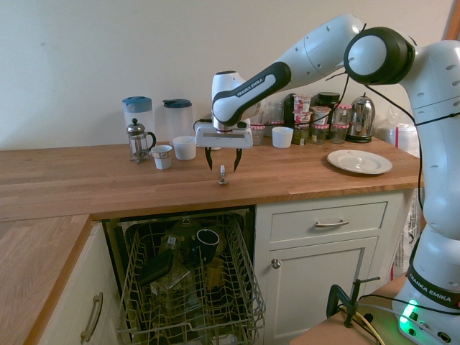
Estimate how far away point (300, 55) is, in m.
0.67
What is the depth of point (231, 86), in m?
0.88
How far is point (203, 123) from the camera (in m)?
0.98
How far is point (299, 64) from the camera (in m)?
0.68
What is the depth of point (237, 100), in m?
0.77
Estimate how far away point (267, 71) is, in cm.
70.3
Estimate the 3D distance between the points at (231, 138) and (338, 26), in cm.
48.2
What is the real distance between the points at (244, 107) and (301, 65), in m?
0.18
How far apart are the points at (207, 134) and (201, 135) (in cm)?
2.0
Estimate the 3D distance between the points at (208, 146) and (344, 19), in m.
0.57
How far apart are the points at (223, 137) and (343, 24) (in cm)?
50.3
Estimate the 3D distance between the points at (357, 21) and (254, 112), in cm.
34.8
